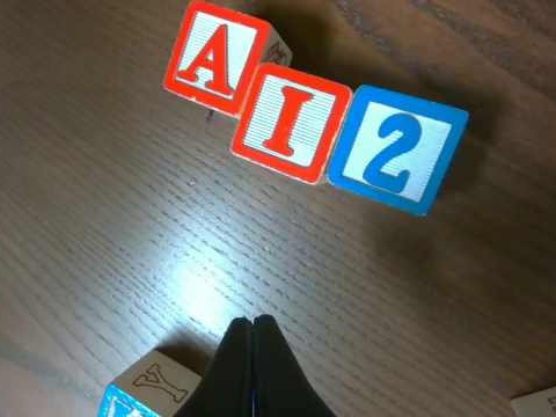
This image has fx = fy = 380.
Depth estimate for the spot at (383, 141), please. No need to be exact.
11 centimeters
Estimate the real-world distance between the spot at (383, 141) and the spot at (233, 52). No need to be exact.
5 centimeters
Distance of the spot at (402, 127) from the lens? No need to be exact.
10 centimeters
Tell me the distance between the camera and the spot at (476, 200). No need to be exact.
13 centimeters
From where this photo was taken, how far away is the spot at (233, 52)? No need to be exact.
11 centimeters
Where along the depth axis is the spot at (527, 266), counting from the camera? No need to be exact.
13 centimeters
the depth at the spot at (517, 280)? No need to be exact.
13 centimeters
Guess how far the spot at (430, 197) is from the lens. No need to be exact.
10 centimeters
